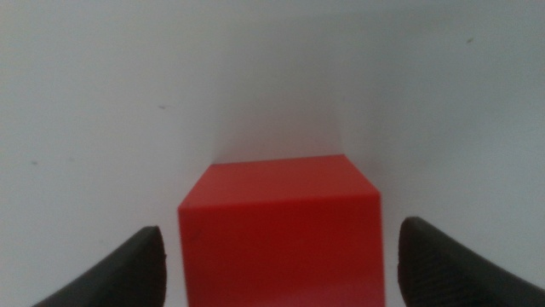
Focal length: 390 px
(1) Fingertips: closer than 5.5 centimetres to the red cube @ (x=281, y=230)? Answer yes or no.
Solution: Yes
